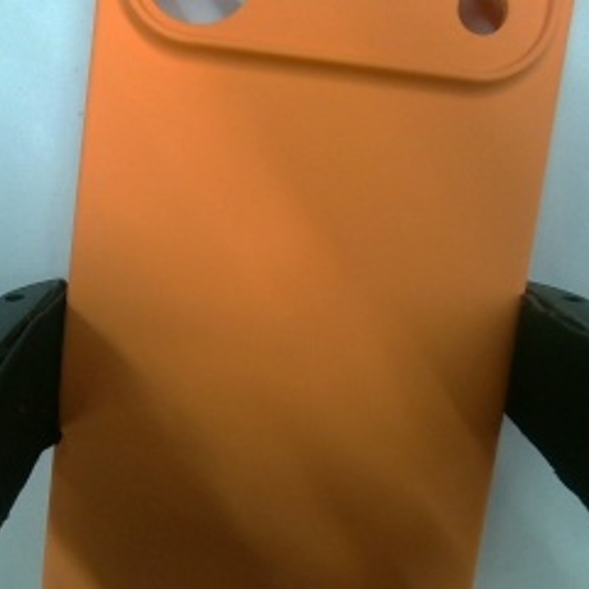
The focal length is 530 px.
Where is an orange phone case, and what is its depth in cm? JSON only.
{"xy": [317, 131], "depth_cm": 7.6}
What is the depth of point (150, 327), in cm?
7.9
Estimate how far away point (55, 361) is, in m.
0.079
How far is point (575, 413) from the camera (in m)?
0.071
